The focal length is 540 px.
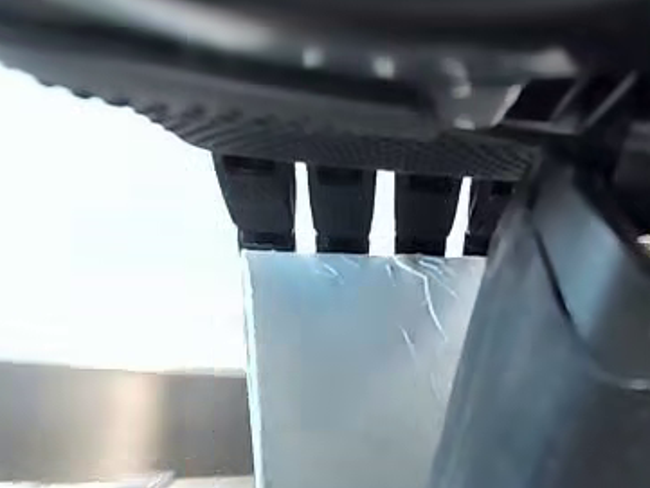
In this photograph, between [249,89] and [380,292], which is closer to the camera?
[249,89]

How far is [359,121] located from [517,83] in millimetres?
20

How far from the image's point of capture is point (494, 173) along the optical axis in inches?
3.12

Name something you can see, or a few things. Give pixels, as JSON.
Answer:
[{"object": "cup", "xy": [335, 397]}]

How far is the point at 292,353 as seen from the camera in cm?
10.2

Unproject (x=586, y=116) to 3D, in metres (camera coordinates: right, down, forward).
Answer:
(0.027, -0.014, 0.055)

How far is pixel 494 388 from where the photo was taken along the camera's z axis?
62 millimetres

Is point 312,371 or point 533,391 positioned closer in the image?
point 533,391

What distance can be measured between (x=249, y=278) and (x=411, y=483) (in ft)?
0.162

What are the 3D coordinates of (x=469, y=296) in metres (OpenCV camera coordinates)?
(0.029, 0.010, 0.107)

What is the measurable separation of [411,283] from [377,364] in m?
0.018

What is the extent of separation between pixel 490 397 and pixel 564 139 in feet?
0.104

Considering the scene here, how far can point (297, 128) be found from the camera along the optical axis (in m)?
0.072

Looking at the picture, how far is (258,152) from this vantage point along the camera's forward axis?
0.085m

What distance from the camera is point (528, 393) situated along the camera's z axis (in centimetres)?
5.6

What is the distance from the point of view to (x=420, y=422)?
9.8cm

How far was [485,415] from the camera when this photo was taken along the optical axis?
0.064 meters

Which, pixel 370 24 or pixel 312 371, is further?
pixel 312 371
